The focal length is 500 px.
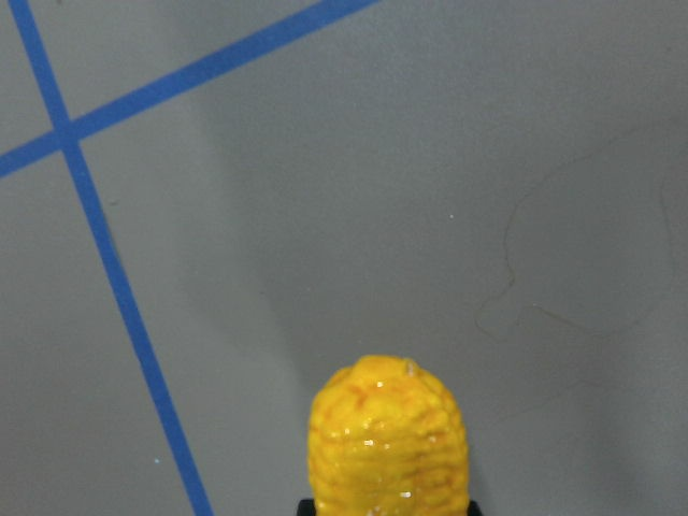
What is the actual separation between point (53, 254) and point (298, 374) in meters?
0.135

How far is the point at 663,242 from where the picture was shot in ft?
0.630

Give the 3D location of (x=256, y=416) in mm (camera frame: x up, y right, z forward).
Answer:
(-75, -41, 233)

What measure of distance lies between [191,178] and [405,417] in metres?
0.147

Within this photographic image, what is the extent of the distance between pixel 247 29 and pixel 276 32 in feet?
0.043

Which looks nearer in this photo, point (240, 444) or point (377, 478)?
point (377, 478)

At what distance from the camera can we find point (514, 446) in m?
0.212

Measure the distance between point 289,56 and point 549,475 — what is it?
0.690ft

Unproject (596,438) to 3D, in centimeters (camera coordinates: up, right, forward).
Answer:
(-7.6, 10.4, 20.5)

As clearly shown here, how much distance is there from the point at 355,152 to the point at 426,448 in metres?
0.124

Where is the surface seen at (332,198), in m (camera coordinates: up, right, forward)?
(0.025, -0.005, 0.215)

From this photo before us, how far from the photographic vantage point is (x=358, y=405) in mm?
141

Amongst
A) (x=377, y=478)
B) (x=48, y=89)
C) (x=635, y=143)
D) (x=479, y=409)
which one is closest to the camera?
(x=377, y=478)

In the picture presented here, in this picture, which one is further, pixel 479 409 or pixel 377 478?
pixel 479 409

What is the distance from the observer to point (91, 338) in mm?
246

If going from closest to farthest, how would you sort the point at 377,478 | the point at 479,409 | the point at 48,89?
1. the point at 377,478
2. the point at 479,409
3. the point at 48,89

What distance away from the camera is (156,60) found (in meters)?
0.223

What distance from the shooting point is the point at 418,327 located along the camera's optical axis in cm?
21.4

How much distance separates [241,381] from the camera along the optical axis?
23.3 cm

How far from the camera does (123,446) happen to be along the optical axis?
0.250 metres

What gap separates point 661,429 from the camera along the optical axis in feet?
0.656

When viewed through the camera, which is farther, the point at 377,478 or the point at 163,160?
the point at 163,160

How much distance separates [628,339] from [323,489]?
5.42 inches
